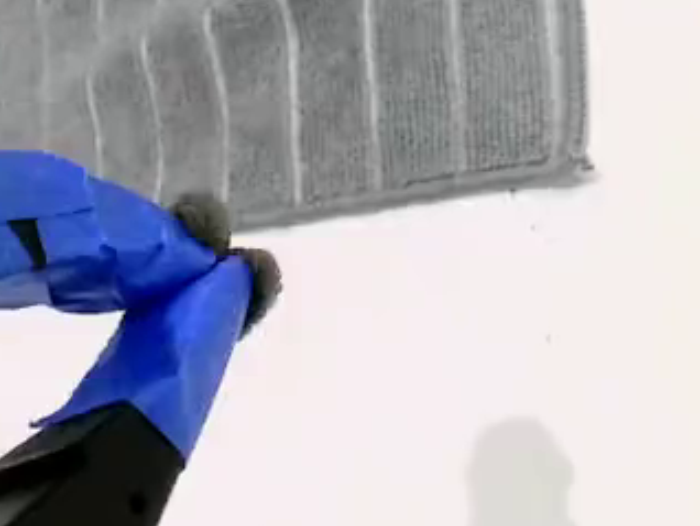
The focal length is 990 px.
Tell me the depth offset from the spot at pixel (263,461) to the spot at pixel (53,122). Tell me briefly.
Estimated 42 millimeters.
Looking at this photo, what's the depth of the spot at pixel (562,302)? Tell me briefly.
Depth: 240 millimeters.
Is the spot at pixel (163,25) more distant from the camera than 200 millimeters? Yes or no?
yes
